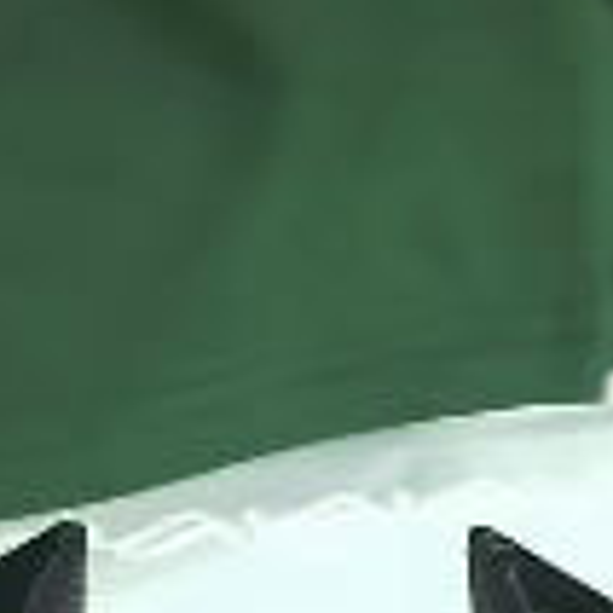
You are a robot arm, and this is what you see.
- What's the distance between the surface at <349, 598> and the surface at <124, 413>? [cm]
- about 6.7 centimeters
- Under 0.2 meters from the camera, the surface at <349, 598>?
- no
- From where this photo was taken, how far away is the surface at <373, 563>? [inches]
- about 12.1 inches
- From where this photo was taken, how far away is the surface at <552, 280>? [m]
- about 0.316 meters
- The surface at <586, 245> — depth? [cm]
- about 31.8 centimeters
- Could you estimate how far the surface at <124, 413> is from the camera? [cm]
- about 28.2 centimeters
